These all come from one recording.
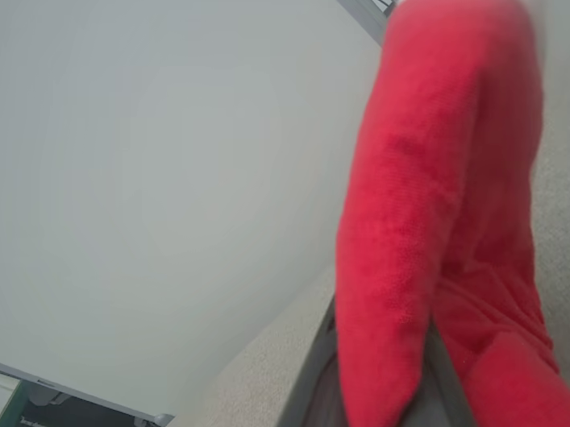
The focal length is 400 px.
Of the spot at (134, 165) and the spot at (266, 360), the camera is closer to the spot at (266, 360).
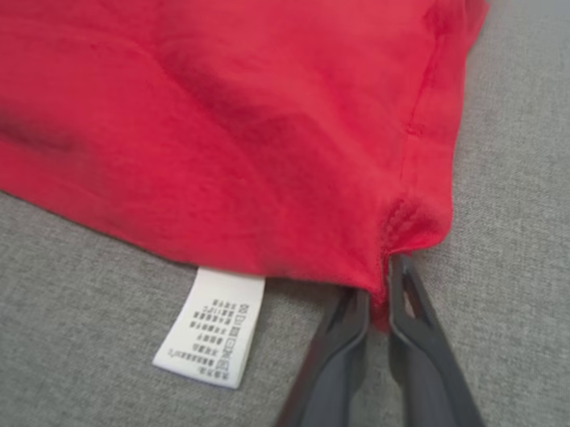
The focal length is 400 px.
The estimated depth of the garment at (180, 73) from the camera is 15.5 cm.
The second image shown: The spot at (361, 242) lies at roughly 9.9 cm from the camera.
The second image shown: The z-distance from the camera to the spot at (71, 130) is 15.6 cm.
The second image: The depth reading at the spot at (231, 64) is 14.5 cm.
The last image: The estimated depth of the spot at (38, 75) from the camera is 17.0 cm.
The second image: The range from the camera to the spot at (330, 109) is 13.2 cm.
